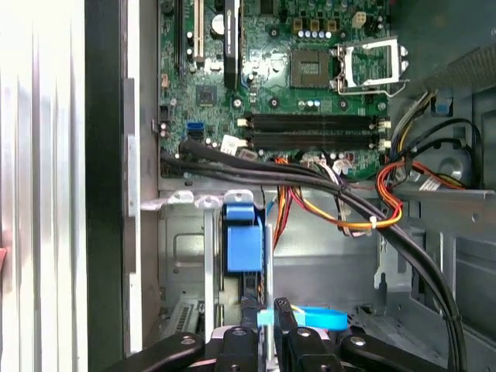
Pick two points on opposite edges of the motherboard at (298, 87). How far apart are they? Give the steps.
Real size ≈ 22.4 cm
Opposite edges: (160, 85), (373, 89)
Size in the image = √((373 − 160)² + (89 − 85)²) = 213 px
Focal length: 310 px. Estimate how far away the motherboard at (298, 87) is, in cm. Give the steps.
Depth = focal length × real size / size in the image = 310 × 22.4 / 213 = 32.6 cm
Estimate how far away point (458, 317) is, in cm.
21.4
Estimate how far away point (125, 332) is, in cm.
16.6
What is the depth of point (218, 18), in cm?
31.4
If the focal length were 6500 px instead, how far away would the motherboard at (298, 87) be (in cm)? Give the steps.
Depth = focal length × real size / size in the image = 6500 × 22.4 / 213 = 683.6 cm
